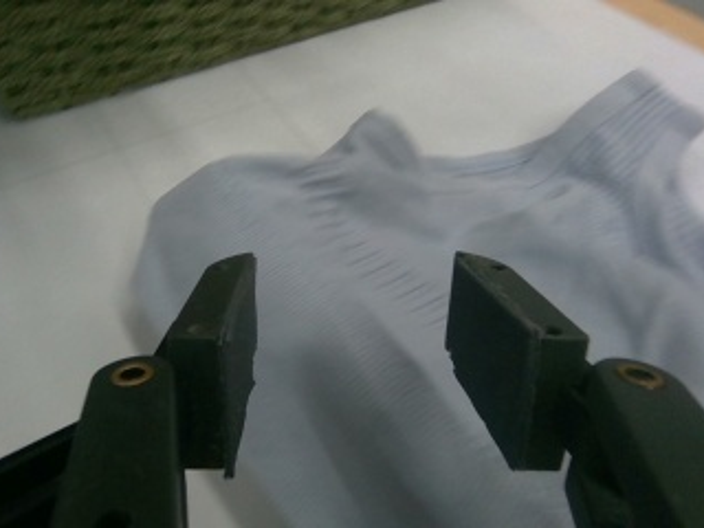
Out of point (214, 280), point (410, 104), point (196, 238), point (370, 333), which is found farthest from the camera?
point (410, 104)

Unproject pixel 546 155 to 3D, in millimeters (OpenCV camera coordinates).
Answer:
(105, -59, 268)

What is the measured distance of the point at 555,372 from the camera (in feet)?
0.24

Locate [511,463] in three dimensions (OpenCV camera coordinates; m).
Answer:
(0.025, 0.032, 0.079)

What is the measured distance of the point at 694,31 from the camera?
0.42m

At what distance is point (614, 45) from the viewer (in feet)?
1.18

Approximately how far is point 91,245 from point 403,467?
0.542ft

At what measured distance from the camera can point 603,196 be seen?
0.25 m

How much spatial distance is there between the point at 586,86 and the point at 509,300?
0.30 m

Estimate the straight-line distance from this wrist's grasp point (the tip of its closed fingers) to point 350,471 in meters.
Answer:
0.08

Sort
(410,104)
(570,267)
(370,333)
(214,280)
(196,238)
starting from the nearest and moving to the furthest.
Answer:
(214,280) < (370,333) < (196,238) < (570,267) < (410,104)

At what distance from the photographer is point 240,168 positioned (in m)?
0.22

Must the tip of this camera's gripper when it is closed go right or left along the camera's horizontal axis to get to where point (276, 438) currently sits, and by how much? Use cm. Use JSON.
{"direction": "left", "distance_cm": 2.6}

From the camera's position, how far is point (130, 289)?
0.659ft

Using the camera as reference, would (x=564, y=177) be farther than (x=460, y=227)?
Yes

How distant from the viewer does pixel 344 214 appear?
0.746ft

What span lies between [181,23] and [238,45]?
0.134 feet

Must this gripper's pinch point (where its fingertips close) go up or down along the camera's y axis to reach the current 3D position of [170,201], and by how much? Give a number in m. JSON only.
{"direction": "up", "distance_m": 0.035}

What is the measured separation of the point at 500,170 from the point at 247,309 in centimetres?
21.5

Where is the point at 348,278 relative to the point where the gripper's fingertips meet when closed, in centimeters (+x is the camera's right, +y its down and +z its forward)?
(0.0, 0.0, 8.5)

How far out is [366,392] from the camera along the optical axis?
0.17 metres

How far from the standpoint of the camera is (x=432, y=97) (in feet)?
0.99

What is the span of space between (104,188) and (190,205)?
59 millimetres

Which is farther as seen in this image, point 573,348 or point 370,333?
point 370,333

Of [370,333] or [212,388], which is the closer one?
[212,388]

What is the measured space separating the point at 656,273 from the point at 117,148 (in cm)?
27.1

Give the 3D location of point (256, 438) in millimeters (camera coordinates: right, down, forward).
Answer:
(-34, 63, 169)
